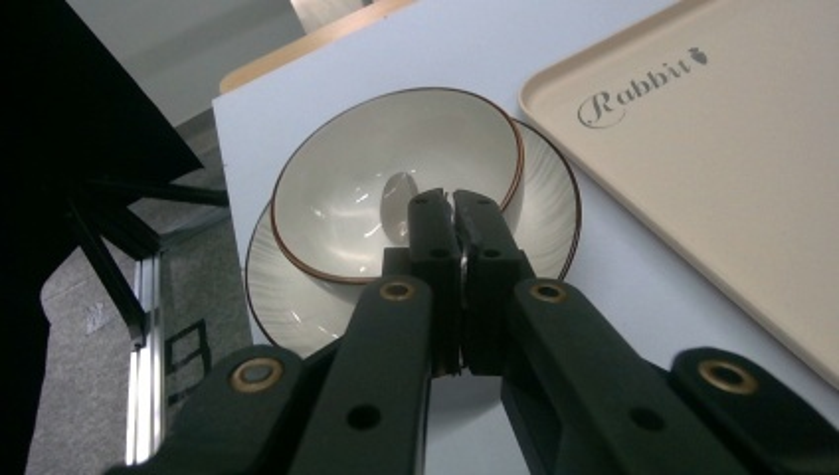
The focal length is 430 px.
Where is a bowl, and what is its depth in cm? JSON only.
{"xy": [424, 139], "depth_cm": 22.6}
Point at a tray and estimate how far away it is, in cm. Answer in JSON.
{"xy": [689, 109], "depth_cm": 26.3}
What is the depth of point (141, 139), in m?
1.226
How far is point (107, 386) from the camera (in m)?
1.115
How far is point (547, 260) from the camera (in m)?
0.207
